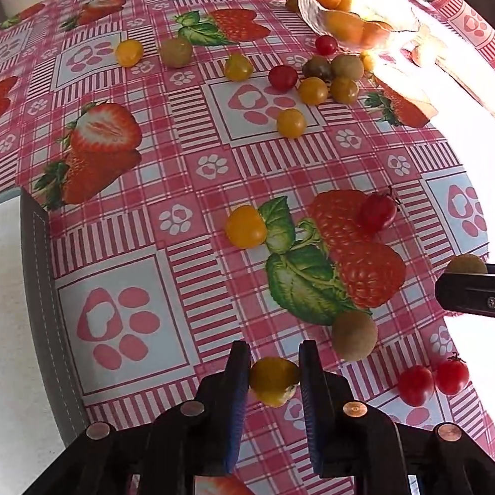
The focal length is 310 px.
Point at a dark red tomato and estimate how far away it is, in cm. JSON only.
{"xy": [377, 212], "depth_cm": 16.8}
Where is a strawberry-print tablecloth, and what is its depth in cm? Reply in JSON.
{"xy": [191, 168], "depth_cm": 17.4}
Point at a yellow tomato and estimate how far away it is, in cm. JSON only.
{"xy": [272, 380], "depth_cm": 11.3}
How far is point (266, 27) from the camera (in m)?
0.23
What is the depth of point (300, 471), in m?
0.14
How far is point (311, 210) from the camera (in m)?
0.18
